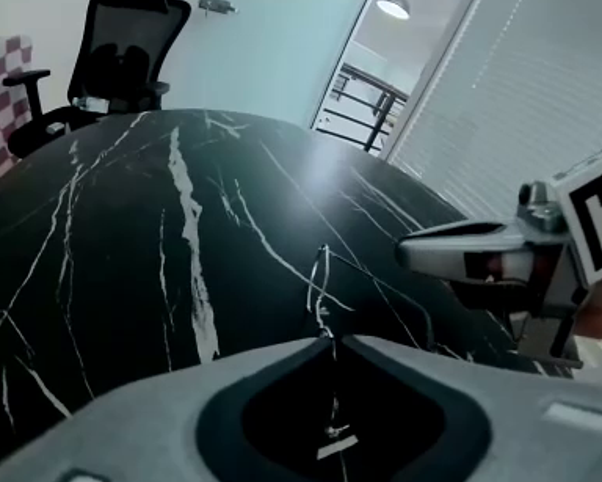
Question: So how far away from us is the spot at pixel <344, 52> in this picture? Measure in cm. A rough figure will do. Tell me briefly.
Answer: Along the camera's viewing axis, the spot at pixel <344, 52> is 130 cm out.

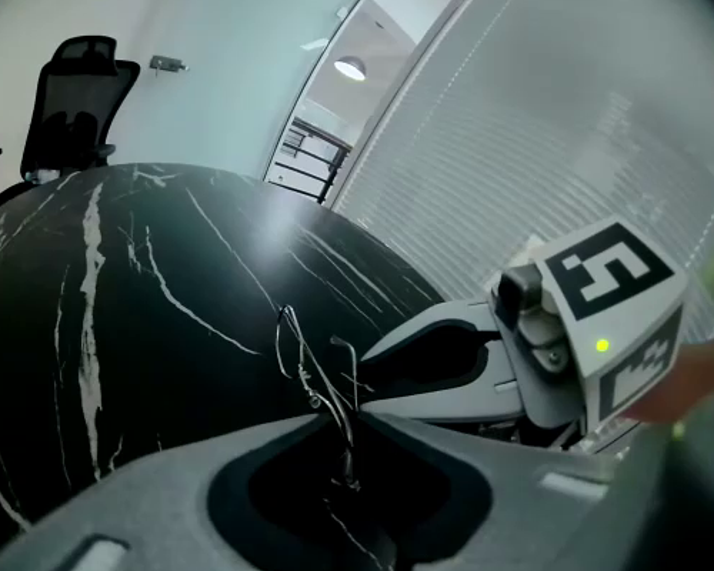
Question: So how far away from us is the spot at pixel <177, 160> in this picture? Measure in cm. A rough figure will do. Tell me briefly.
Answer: Along the camera's viewing axis, the spot at pixel <177, 160> is 103 cm out.

